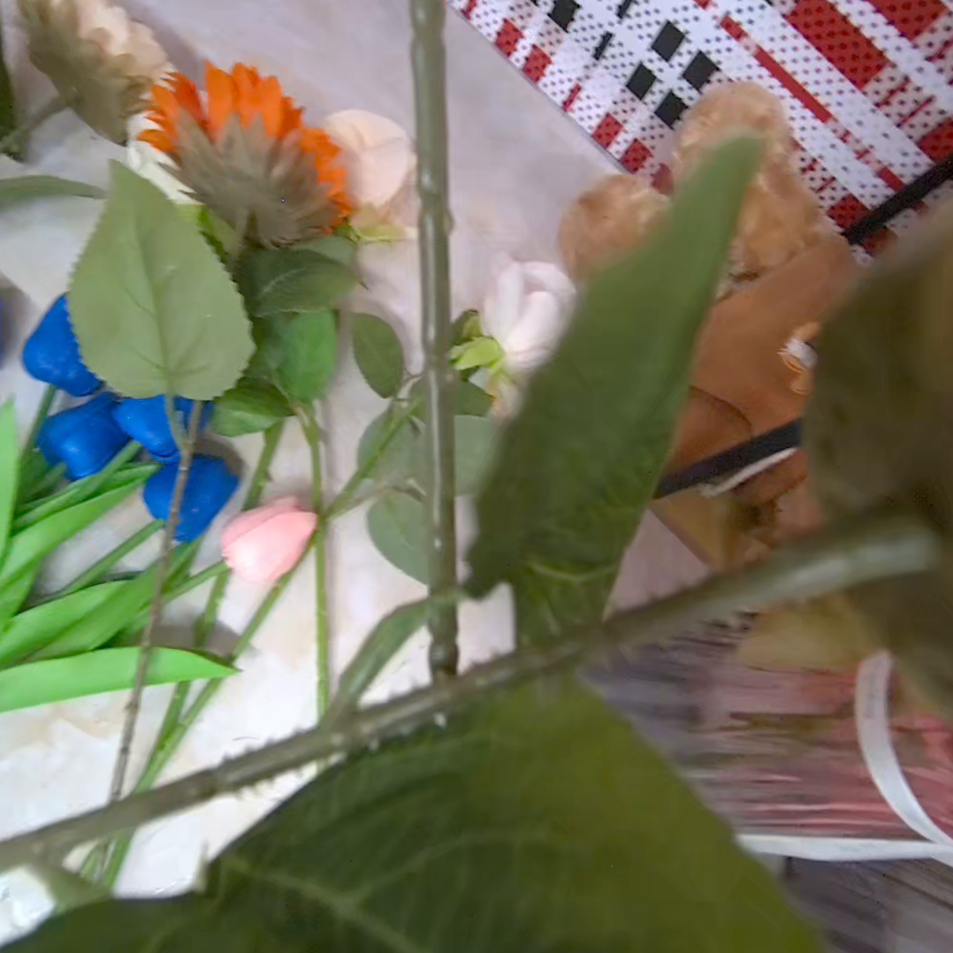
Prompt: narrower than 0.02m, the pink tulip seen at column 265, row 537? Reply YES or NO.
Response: NO

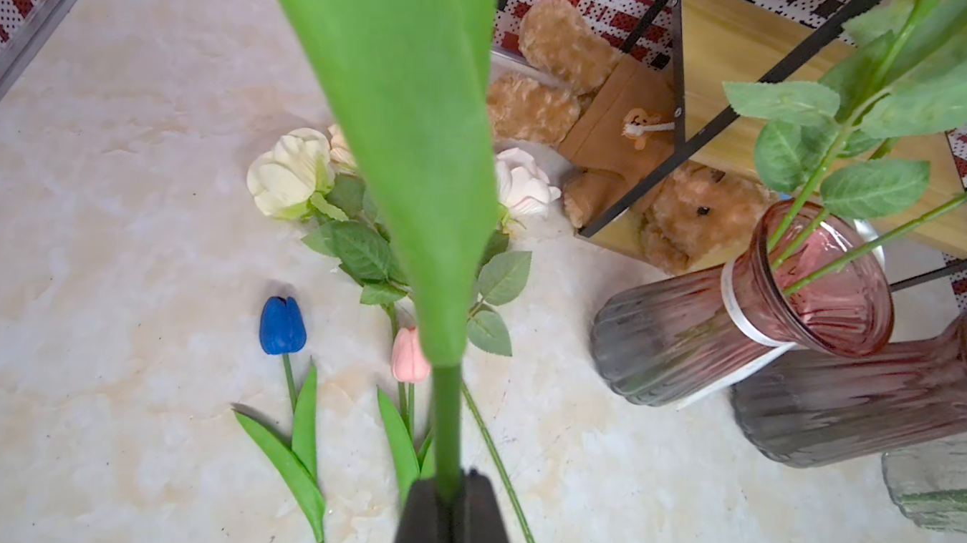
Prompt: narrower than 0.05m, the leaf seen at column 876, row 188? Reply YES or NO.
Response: YES

